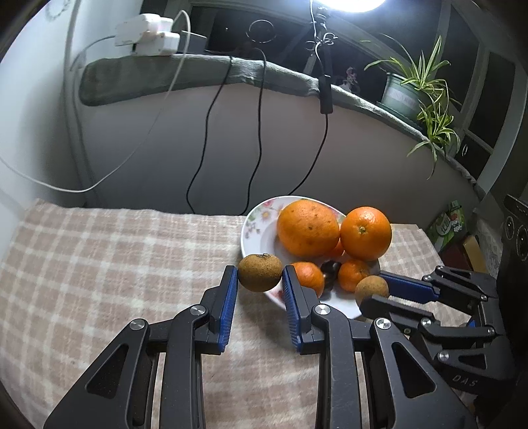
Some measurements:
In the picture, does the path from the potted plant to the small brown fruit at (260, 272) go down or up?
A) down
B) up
A)
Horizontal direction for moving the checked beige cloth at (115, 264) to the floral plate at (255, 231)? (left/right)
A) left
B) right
B)
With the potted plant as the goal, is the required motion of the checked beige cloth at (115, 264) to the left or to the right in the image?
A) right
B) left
A)
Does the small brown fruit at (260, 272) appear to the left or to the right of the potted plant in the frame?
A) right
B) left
B)
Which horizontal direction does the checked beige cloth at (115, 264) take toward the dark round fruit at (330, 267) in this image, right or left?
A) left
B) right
B)
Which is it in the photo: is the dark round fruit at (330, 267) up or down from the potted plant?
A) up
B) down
B)
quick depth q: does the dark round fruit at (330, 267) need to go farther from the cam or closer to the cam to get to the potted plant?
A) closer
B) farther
B)
